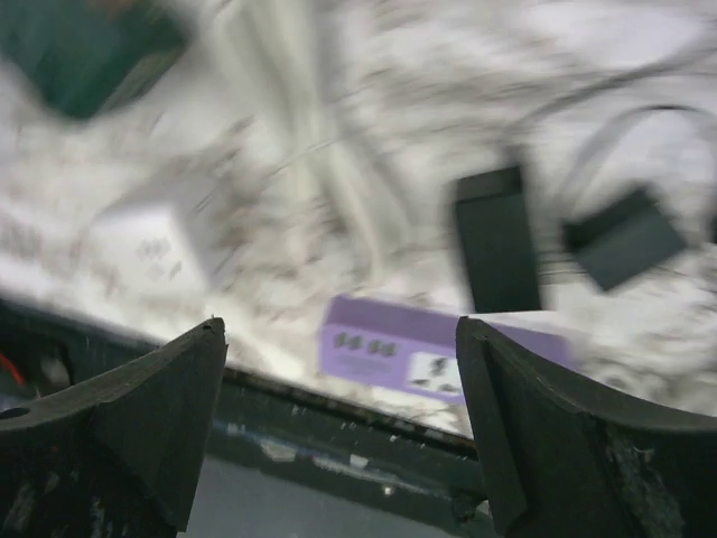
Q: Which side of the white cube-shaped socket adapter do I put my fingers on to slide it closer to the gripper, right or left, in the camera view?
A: Left
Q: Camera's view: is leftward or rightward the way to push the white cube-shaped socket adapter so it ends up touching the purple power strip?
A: Rightward
